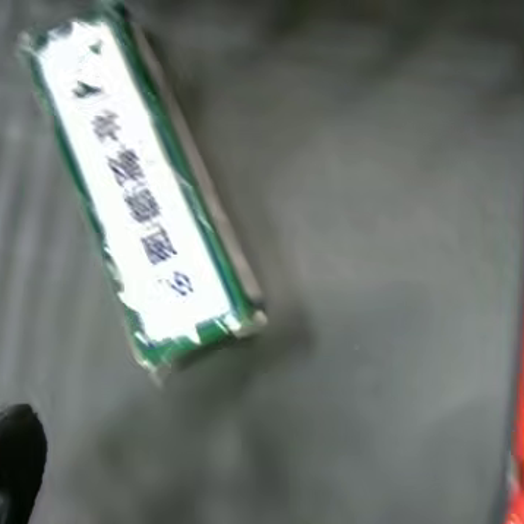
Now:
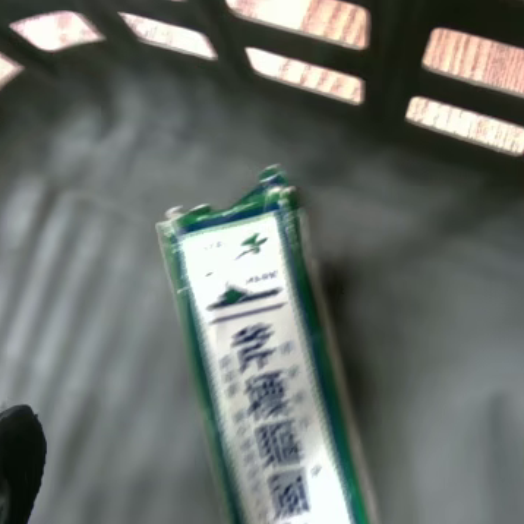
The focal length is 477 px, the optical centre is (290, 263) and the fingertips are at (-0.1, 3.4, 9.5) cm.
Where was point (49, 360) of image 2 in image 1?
out of view
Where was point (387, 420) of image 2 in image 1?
[248, 198]
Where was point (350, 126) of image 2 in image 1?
out of view
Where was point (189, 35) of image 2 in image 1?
out of view
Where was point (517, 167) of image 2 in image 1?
out of view
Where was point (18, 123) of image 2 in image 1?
out of view
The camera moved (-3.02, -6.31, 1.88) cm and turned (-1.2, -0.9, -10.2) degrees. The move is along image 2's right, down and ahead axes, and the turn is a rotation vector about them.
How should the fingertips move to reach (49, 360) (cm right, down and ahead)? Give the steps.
In image 1: out of view, so can't triangulate
Depth ≈ 14.2 cm
Right of the camera = (x - centre x) * depth / focal length = (49 - 290) * 14.2 / 477 = -7.2 cm
Down from the camera = (y - centre y) * depth / focal length = (360 - 263) * 14.2 / 477 = 2.9 cm
Offset = (right, down, depth) - fingertips = (-7.2, 2.9, 14.2) - (-0.1, 3.4, 9.5) = (-7.1, -0.5, 4.7) cm
Between the fingers? no
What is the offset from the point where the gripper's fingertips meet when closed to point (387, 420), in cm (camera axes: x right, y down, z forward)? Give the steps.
In image 1: (248, 198)
Lens distortion: small
Corrected for the turn = (248, 198) rotated by (1.2, 0.9, 10.2) degrees = (268, 182)
Disparity in y = 182 - 420 = -238 px
Pixels from centre = 182 - 263 = -81 px
Depth = (focal length * move down - pixels from centre * move ahead) / disparity = (477 * (-6.31) - (-81) * 1.88) / (-238) = (-3009.87 - (-152.28)) / (-238) = -2857.59 / (-238) = 12.0 cm
Right of the camera = (x - centre x) * depth / focal length = (387 - 290) * 12.0 / 477 = 2.4 cm
Down from the camera = (y - centre y) * depth / focal length = (420 - 263) * 12.0 / 477 = 3.9 cm
Offset = (right, down, depth) - fingertips = (2.4, 3.9, 12.0) - (-0.1, 3.4, 9.5) = (2.5, 0.5, 2.5) cm
Between the fingers? no
